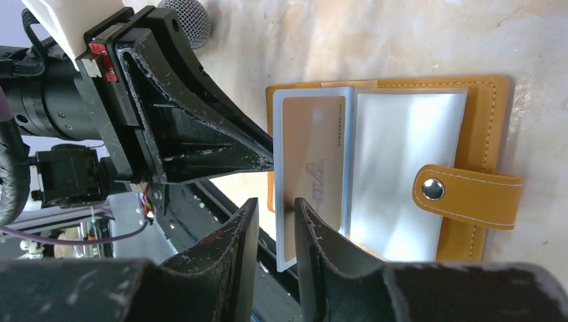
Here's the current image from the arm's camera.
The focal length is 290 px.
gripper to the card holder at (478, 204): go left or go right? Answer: Right
